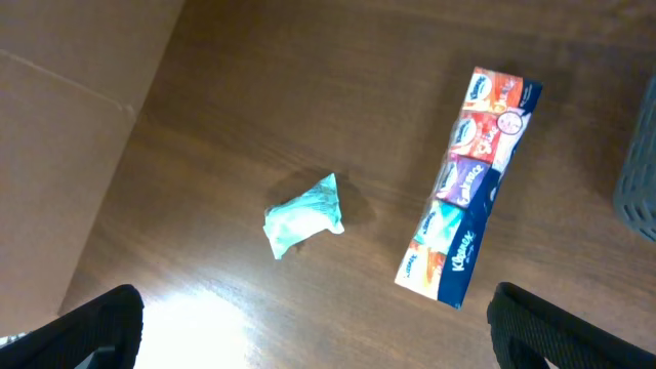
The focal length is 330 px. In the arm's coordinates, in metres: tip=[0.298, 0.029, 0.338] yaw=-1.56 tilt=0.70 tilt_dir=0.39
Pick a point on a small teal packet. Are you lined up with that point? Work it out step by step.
Small teal packet: pixel (309, 214)
Going straight down, the gripper lands at: (404, 262)
Error right in the image ≈ -0.119 m
Error up in the image ≈ 0.057 m
Image right, in the arm's axes = (cos(yaw), sin(yaw)) = (cos(-1.56), sin(-1.56)) = (0.011, -1.000)
Image up, in the arm's axes = (-sin(yaw), cos(yaw)) = (1.000, 0.011)
Move = error right × image right + error up × image up = -0.119 × (0.011, -1.000) + 0.057 × (1.000, 0.011) = (0.056, 0.120) m
Target = tip + move = (0.298, 0.029) + (0.056, 0.120) = (0.354, 0.149) m
Distance to move = √(0.056² + 0.120²) = 0.132 m
Lined up (within 0.02 m)? 0.132 ≥ 0.02, so no
